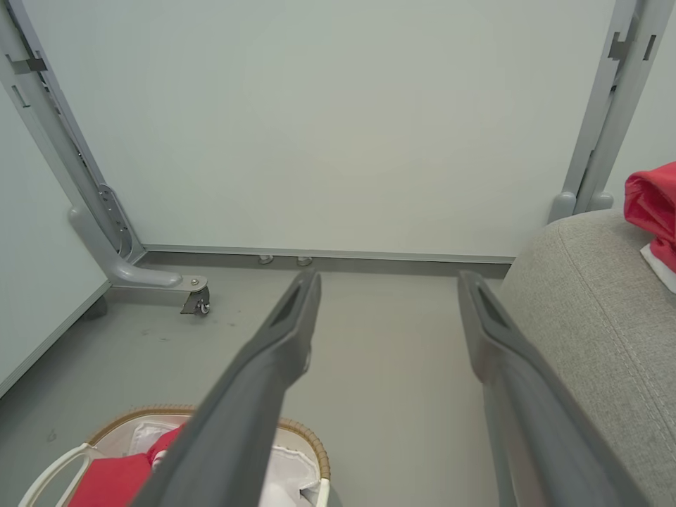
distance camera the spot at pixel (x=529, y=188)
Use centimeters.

Maybe 60.7 cm.

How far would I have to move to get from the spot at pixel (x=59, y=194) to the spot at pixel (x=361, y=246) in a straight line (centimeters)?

roughly 56.8 cm

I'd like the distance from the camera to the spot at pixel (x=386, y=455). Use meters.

Depth: 0.495 m.

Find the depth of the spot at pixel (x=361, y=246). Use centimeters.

Roughly 76.3 cm from the viewpoint.

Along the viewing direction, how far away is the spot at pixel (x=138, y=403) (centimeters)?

Maybe 62.1 cm.

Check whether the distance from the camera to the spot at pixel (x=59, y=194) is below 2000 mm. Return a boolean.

True

